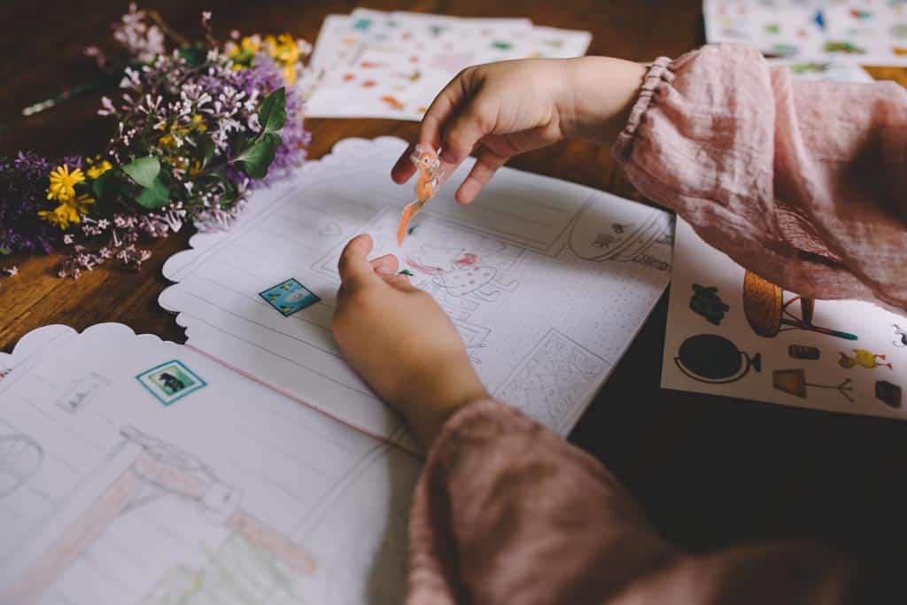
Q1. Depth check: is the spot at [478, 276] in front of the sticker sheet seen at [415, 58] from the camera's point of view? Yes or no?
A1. Yes.

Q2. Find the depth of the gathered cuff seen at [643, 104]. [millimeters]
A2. It's 399mm away.

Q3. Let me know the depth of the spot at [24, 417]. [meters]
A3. It's roughly 0.379m from the lens.

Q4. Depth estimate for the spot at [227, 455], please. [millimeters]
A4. 365mm or so.

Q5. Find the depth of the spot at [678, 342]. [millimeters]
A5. Looks like 409mm.

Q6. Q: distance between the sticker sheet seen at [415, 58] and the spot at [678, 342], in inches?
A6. Estimated: 12.5in.

